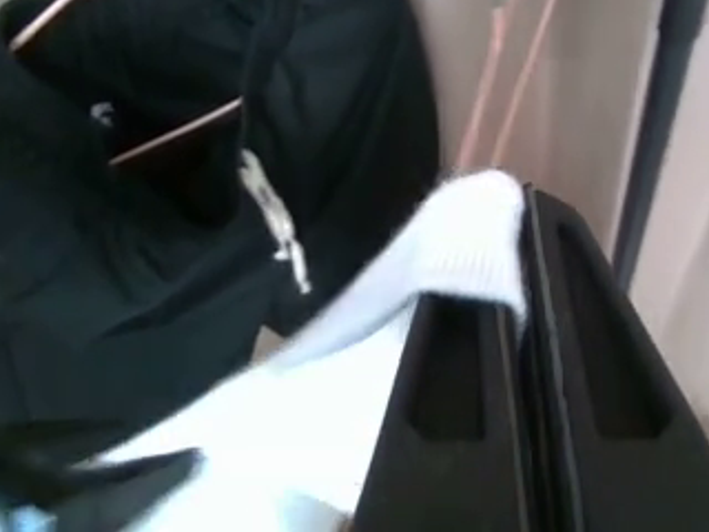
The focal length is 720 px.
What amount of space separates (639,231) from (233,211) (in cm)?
32.2

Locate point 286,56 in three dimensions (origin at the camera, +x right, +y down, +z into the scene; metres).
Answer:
(-0.051, -0.164, 0.568)

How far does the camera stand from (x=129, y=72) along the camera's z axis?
54.9 centimetres

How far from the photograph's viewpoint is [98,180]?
54.2 cm

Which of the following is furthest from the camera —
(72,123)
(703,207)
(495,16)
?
(703,207)

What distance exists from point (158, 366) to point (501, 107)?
1.488ft

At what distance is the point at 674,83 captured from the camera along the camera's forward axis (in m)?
0.359

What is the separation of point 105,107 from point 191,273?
0.477 ft

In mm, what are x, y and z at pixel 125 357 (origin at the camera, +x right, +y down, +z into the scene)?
(-220, 89, 739)

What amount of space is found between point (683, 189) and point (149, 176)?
566mm

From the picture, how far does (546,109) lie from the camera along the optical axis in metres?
0.750

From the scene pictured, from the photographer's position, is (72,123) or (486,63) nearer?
(72,123)

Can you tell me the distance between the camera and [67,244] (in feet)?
1.827

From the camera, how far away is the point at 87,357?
71.4 centimetres

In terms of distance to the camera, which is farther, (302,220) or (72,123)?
(302,220)

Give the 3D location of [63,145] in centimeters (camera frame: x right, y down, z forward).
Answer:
(-19.8, -8.4, 52.3)

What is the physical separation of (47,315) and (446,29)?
0.426 meters

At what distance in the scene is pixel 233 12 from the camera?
0.551 meters

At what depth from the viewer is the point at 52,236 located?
1.810 feet

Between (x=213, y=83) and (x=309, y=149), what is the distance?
0.312ft

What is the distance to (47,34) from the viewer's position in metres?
0.498

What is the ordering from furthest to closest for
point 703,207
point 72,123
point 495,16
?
point 703,207
point 495,16
point 72,123
